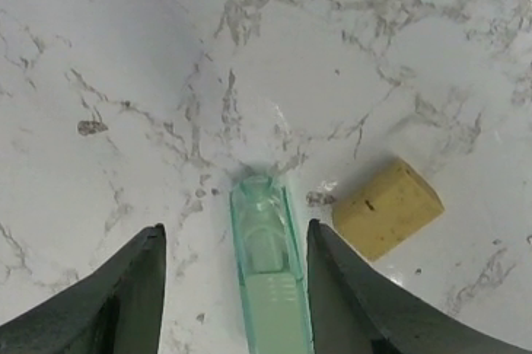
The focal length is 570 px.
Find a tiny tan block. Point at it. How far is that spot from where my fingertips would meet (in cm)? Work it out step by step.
Where the fingertips would meet: pixel (235, 237), depth ~ 14.9 cm
Tiny tan block: pixel (397, 203), depth ~ 19.3 cm
Forward = object depth - fingertip depth = 19.3 - 14.9 = 4.4 cm
Right of the fingertips ~ 5.4 cm
Down from the fingertips ~ -0.6 cm
Distance = sqrt(forward**2 + right**2 + down**2) = sqrt(4.4**2 + 5.4**2 + (-0.6)**2) = 7.0 cm
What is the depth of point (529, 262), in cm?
21.7
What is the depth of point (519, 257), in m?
0.216
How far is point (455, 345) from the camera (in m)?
0.073
